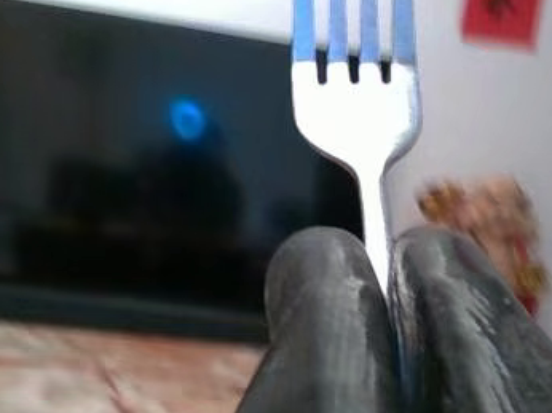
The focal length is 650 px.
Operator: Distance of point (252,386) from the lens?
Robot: 6.9 cm
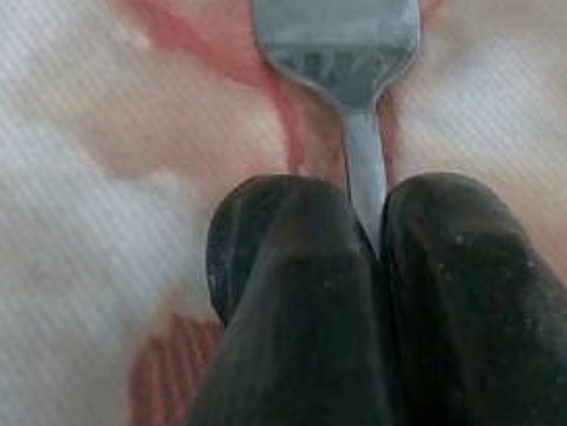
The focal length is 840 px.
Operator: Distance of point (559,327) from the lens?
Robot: 7.3 cm
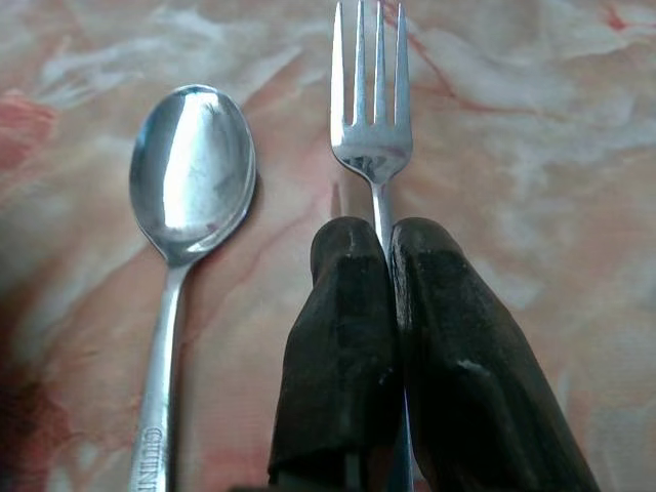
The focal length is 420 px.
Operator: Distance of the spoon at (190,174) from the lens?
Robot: 12.5 cm
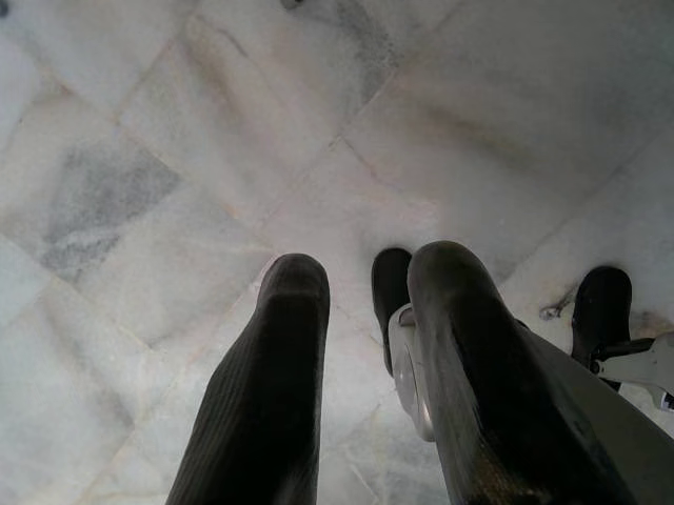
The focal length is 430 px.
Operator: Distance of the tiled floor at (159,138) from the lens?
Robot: 64.9 cm
